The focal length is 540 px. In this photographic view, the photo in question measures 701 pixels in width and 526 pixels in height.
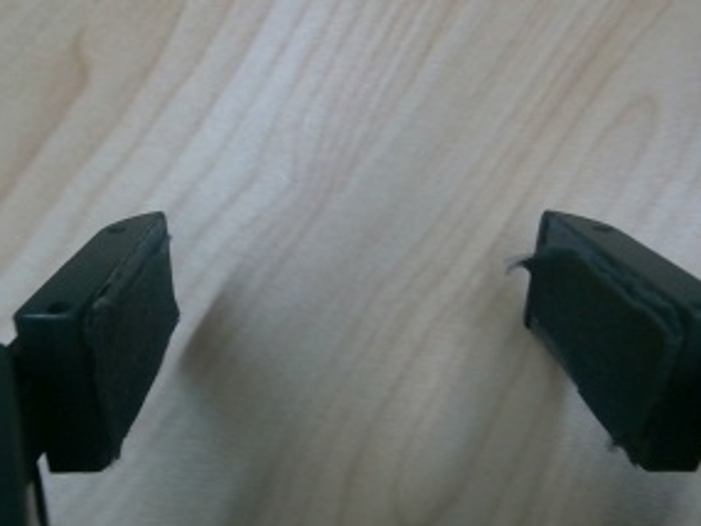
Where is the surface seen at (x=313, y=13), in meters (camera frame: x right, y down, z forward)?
(-0.010, -0.065, 0.136)

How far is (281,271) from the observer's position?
0.371ft

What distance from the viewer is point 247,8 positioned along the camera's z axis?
0.452 feet

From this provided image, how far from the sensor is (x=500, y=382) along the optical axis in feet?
0.34

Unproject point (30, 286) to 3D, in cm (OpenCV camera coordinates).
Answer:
(-7.1, 0.5, 11.3)

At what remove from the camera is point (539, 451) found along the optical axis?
101 mm

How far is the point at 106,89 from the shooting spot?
0.13m

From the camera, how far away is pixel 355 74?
0.13 m

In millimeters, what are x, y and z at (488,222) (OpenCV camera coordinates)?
(29, -9, 116)

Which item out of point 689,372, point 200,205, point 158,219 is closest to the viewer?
point 689,372

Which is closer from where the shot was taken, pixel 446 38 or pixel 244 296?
pixel 244 296

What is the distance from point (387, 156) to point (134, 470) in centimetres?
8.4

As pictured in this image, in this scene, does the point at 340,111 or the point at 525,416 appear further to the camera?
the point at 340,111

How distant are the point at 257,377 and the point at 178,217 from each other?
0.04 meters

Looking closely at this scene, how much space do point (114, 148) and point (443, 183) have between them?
0.08 metres

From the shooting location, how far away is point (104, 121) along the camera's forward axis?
127mm

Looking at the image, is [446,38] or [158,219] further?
[446,38]

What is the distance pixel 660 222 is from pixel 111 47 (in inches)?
5.40

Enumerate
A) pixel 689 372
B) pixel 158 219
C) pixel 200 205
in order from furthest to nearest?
pixel 200 205, pixel 158 219, pixel 689 372

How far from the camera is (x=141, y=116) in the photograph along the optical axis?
0.13 meters

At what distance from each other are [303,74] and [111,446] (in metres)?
0.10

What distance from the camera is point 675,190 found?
118 mm

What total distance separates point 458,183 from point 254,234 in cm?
4.6
